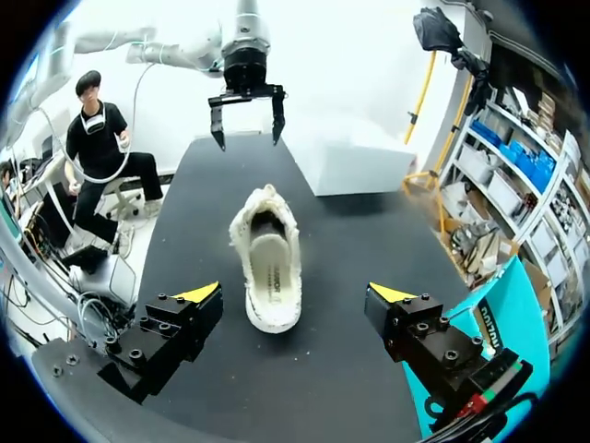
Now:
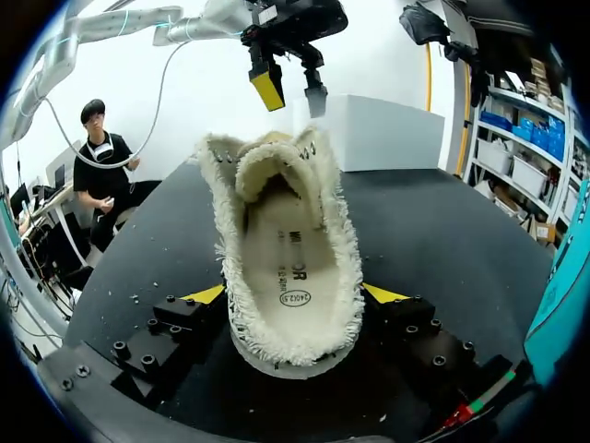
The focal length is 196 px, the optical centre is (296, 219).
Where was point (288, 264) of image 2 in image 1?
[279, 285]
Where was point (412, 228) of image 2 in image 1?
[351, 258]
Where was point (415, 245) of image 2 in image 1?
[349, 271]
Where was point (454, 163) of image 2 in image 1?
[433, 160]
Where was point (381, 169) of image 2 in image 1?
[349, 194]
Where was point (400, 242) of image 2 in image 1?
[340, 268]
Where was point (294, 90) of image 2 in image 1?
[289, 73]
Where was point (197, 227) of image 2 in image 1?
[221, 248]
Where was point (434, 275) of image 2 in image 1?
[353, 292]
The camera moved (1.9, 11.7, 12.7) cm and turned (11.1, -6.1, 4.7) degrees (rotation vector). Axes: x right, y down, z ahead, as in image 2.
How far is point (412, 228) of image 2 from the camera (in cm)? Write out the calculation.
Match in image 1: (351, 258)
Lens distortion: too large to triangulate
Estimated depth: about 18.8 cm
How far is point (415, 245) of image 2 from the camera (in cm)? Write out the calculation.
Match in image 1: (349, 271)
Lens distortion: too large to triangulate
Estimated depth: about 16.5 cm
